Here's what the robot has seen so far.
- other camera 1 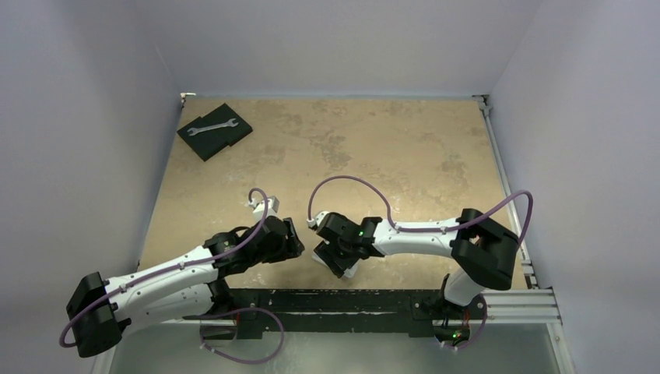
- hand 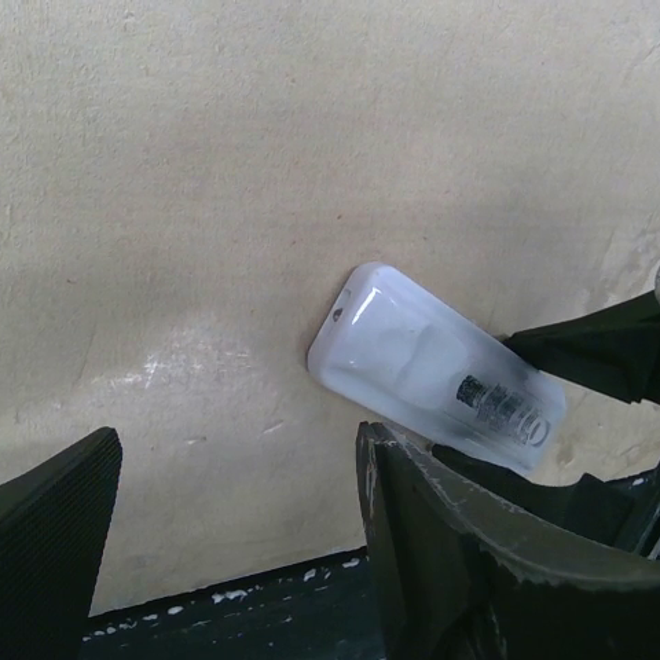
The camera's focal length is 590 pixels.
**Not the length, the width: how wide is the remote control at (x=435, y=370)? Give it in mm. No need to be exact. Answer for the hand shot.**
47 mm

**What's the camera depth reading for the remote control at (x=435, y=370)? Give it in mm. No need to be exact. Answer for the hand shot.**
220 mm

